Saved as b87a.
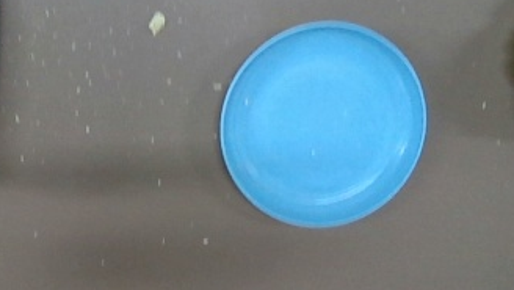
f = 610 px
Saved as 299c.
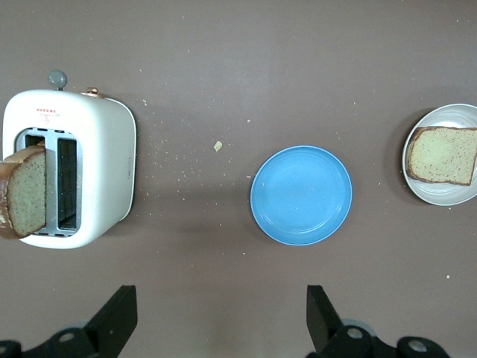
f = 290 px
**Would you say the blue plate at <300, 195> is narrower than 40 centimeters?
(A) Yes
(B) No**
(A)

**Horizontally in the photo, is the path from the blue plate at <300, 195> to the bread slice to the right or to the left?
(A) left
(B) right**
(B)

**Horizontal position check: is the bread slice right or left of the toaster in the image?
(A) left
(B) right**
(B)

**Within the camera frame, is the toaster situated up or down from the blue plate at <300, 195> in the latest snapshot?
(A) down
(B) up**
(B)

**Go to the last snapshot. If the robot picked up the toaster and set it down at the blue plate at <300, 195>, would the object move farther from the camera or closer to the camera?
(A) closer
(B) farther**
(B)

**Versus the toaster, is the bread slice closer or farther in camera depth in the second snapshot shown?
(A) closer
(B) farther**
(B)

